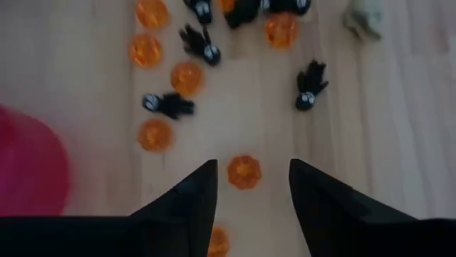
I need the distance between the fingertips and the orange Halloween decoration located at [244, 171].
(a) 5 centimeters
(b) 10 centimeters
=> (a) 5 centimeters
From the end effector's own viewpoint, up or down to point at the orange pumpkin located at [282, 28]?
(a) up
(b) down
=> (a) up
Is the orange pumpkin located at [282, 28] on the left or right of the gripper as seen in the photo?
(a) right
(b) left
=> (a) right
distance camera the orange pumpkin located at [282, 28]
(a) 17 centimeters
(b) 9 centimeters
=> (a) 17 centimeters
